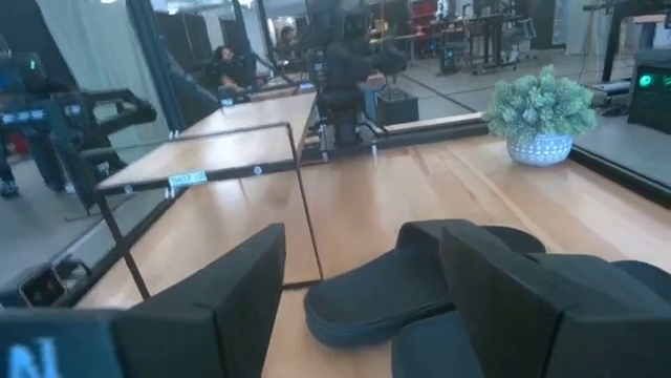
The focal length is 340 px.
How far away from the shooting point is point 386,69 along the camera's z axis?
0.576 meters

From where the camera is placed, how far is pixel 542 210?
1.434ft

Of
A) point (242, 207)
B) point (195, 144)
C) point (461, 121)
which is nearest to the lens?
point (195, 144)

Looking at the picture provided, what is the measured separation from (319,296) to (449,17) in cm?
450.5

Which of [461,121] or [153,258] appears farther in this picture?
[461,121]

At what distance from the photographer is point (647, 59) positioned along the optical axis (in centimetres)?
278.8

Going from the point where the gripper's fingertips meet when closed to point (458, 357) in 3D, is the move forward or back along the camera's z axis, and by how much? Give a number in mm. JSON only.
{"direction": "forward", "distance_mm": 128}

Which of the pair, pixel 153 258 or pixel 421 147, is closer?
pixel 153 258

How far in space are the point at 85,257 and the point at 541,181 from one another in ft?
2.180

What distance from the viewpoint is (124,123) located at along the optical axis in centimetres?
90.9

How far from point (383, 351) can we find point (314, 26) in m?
0.533

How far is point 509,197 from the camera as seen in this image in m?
0.479

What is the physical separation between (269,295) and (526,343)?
2.31 inches

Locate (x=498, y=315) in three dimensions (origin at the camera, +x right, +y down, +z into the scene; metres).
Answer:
(0.038, 0.029, 0.079)

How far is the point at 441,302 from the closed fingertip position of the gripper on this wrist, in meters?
0.208

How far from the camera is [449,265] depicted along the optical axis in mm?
102

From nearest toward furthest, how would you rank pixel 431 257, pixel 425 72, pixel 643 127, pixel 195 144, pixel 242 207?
pixel 431 257 < pixel 195 144 < pixel 242 207 < pixel 643 127 < pixel 425 72

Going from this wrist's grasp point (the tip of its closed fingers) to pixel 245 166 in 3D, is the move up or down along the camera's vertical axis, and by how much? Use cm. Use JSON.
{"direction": "up", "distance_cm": 3.8}

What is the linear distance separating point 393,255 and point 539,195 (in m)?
0.261

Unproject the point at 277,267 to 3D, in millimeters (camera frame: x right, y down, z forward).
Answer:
(-16, 21, 92)

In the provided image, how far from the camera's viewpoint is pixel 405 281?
31.5cm

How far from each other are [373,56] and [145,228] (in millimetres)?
477

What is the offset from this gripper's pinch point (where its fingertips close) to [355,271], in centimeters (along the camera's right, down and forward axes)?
(1.0, 6.3, 22.7)

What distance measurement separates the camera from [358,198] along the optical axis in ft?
1.823

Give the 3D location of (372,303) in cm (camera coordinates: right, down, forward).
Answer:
(3.2, 10.0, 29.5)

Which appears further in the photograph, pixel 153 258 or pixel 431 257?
pixel 153 258

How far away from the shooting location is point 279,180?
0.690 m
